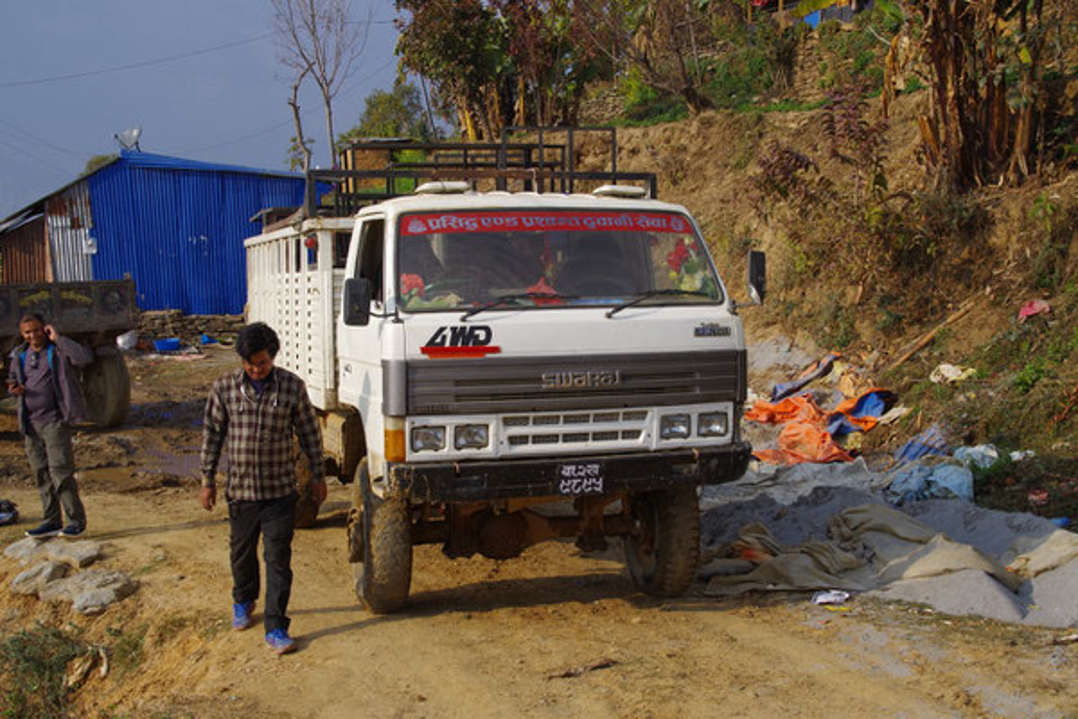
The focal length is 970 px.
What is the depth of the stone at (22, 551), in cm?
737.9
